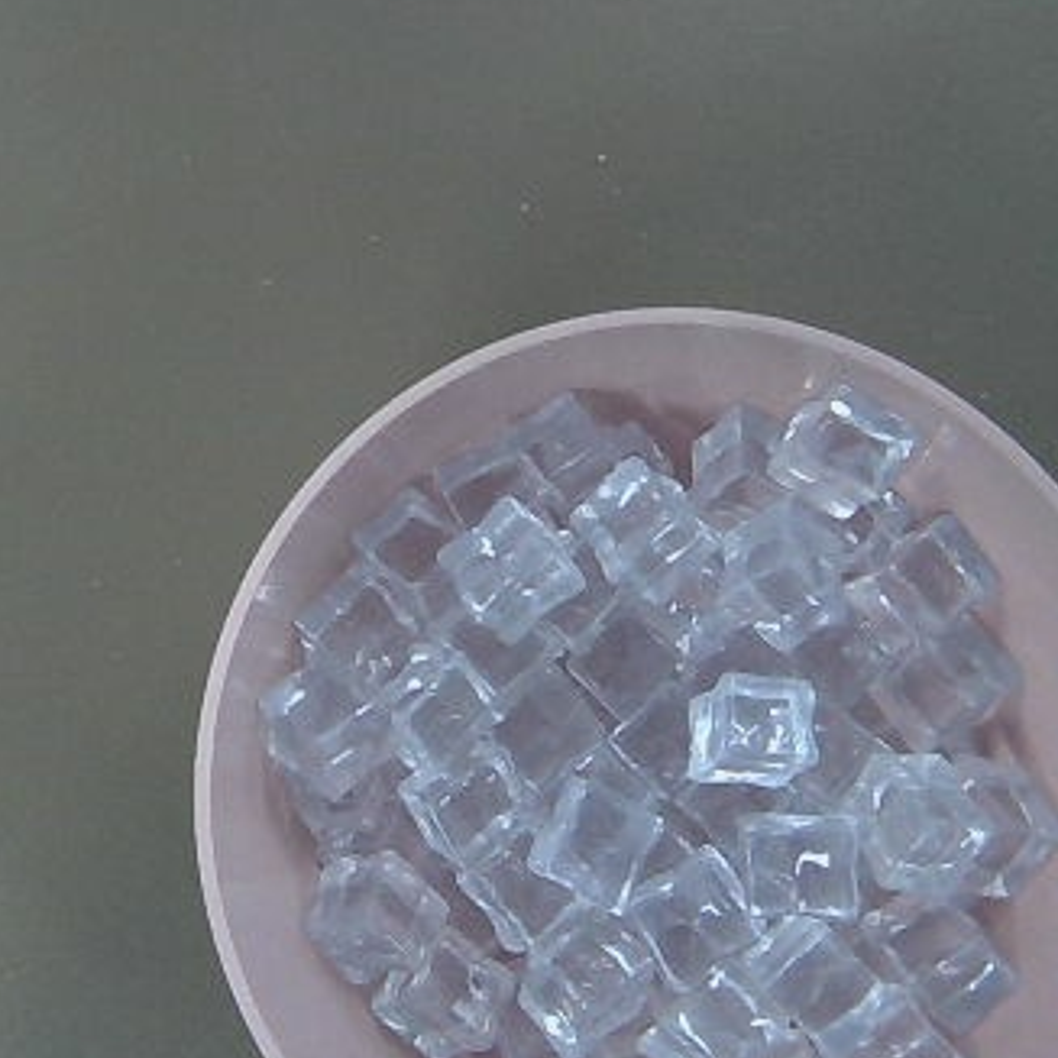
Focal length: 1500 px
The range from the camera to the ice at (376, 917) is 0.345 m.
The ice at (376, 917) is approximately 0.030 m in width.
